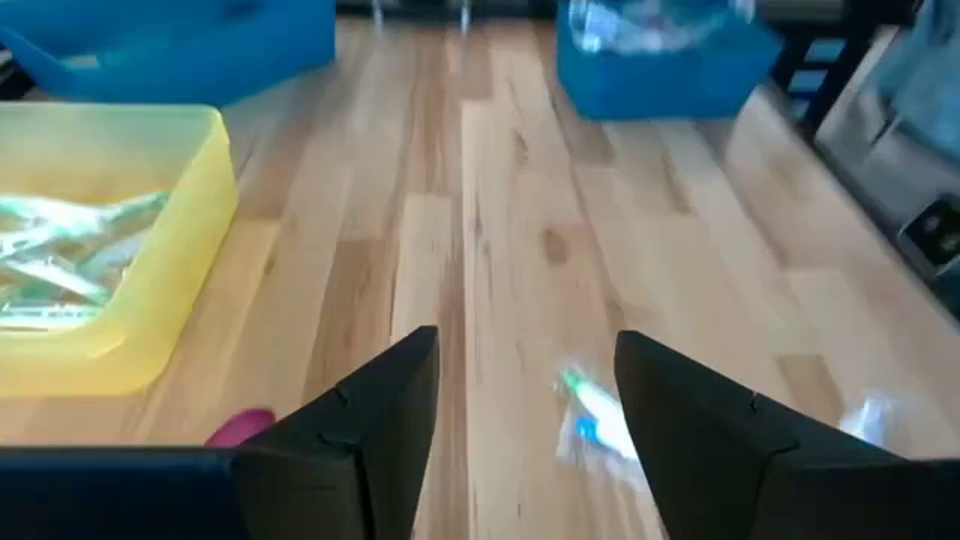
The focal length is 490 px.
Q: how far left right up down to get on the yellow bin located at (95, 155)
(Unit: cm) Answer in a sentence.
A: Lining the jaws up with the yellow bin requires a translation of 28.8cm left and 1.8cm up.
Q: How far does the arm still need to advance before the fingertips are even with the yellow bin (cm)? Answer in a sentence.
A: Looking down the gripper's axis, the fingertips are behind the yellow bin by 25.3cm.
